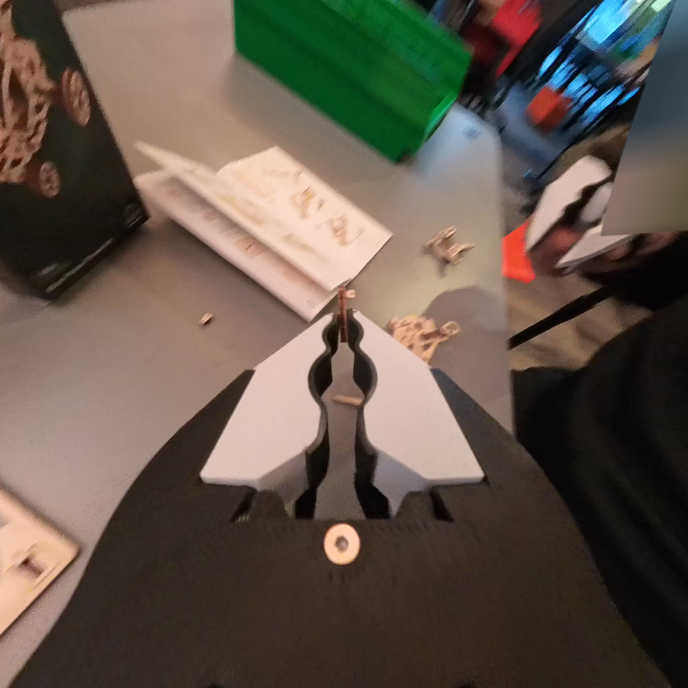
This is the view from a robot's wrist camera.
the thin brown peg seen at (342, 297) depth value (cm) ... 16
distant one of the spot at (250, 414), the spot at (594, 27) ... spot at (594, 27)
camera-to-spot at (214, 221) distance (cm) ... 22
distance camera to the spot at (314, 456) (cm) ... 7
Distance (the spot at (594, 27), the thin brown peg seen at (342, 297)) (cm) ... 608
